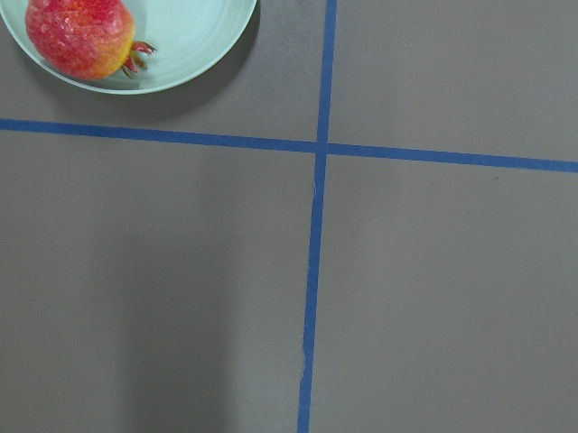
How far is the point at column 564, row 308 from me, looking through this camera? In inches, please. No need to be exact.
15 in.
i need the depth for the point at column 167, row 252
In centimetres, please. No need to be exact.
37 cm.
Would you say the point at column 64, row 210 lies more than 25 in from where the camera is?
No.
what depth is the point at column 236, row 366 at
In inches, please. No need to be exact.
15 in.
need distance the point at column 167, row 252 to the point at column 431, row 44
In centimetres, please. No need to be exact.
31 cm.
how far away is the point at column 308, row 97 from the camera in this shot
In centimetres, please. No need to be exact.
39 cm.
